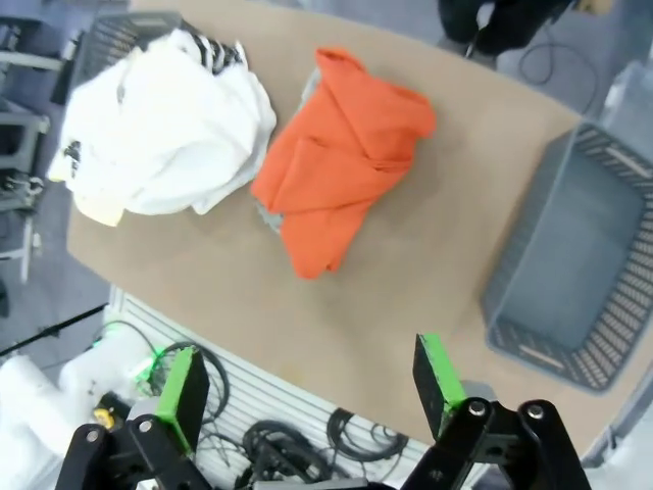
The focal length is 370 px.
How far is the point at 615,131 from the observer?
1083 mm

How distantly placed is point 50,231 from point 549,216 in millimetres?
2495

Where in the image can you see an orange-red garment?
[342, 153]

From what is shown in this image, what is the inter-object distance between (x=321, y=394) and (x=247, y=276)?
9.55 inches

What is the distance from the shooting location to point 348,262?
56.2cm

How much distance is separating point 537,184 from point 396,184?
0.202 metres

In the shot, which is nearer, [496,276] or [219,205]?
[496,276]

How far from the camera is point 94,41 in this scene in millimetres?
481

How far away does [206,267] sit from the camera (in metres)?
0.625

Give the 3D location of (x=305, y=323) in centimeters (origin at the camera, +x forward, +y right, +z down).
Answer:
(59.9, -3.5, 11.0)

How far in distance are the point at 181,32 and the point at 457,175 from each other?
445mm

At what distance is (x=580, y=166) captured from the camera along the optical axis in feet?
1.470

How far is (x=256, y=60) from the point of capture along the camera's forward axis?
0.536 metres

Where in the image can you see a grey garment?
(264,216)

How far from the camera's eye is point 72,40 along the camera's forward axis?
5.172 feet

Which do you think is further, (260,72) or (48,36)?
(48,36)

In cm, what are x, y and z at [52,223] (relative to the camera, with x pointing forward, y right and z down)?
(185.7, -170.4, -20.0)

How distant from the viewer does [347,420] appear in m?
0.769

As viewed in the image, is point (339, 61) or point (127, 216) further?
point (127, 216)
